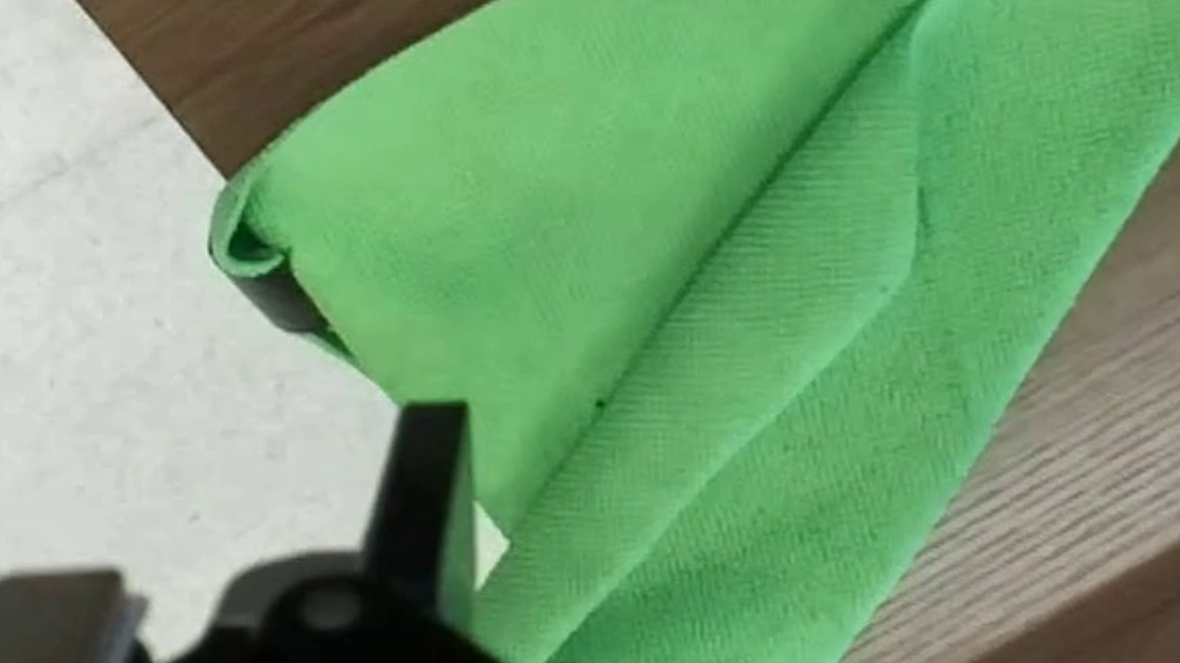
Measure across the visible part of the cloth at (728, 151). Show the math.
True span ≈ 14.2 cm
Edges: (498, 0), (1036, 354)
Span in the image = sqrt((1036 - 498)^2 + (354 - 0)^2) = 644 px
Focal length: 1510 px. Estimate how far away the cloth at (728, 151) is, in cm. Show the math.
Distance from the camera = focal length * true span / span in the image = 1510 * 14.2 / 644 = 33.3 cm
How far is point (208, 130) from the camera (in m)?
0.319
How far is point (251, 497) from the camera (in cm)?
120.5
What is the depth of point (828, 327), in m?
0.328
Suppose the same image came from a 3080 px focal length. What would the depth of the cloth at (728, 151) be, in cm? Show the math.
Distance from the camera = focal length * true span / span in the image = 3080 * 14.2 / 644 = 67.9 cm
